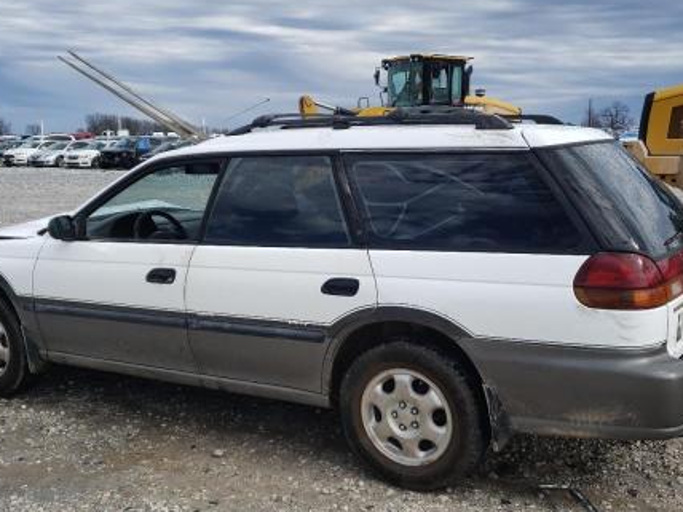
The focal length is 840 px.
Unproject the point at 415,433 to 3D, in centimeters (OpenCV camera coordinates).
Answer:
(35, 84, 393)

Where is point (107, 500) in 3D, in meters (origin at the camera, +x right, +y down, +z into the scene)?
(-1.12, 1.17, 3.96)

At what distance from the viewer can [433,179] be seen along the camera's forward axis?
396cm

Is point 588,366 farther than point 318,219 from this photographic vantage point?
No

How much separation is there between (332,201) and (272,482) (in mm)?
1435

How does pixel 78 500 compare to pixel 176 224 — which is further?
pixel 176 224

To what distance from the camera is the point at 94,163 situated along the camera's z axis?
41.9 meters

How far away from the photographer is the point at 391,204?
4.02 meters

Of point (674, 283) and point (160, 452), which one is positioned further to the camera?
point (160, 452)

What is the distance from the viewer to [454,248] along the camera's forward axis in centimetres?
380

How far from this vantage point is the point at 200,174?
4684 mm

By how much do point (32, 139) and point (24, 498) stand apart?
51090mm

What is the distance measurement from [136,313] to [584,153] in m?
2.52

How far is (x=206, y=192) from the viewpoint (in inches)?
181

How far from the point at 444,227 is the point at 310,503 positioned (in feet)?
4.72

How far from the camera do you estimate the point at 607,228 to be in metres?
3.54

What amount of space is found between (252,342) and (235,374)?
0.84 feet

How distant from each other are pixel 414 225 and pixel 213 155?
52.2 inches

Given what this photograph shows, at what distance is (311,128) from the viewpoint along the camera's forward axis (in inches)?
177

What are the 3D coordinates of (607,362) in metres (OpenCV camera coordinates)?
(1.11, 0.45, 3.49)

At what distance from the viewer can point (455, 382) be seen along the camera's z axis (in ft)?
12.3
